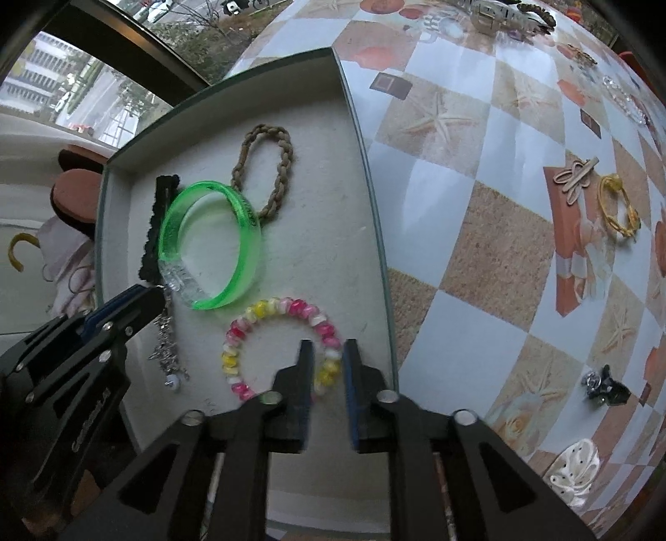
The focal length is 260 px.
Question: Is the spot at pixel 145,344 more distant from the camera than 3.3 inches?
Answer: Yes.

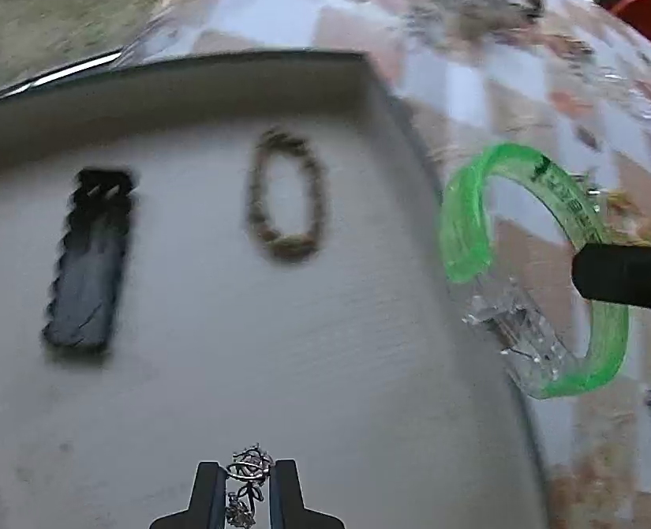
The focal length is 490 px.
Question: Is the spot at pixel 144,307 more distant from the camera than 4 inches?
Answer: Yes.

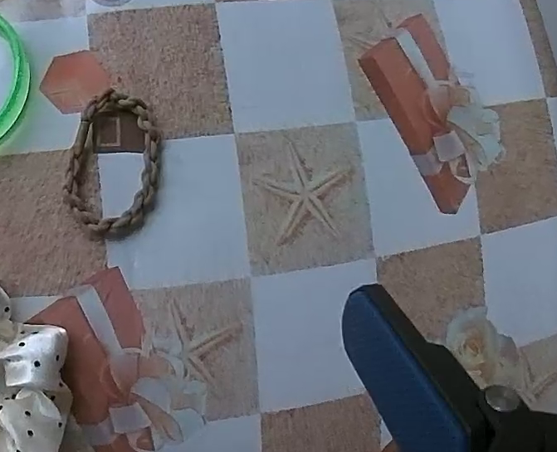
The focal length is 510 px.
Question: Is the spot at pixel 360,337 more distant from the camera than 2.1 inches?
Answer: Yes.

